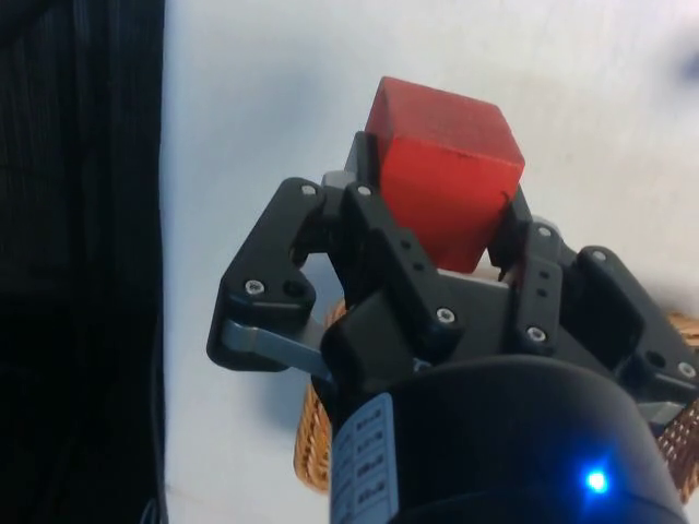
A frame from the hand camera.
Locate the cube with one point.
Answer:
<442, 181>
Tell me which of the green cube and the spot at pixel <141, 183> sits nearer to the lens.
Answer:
I can't spot any green cube.
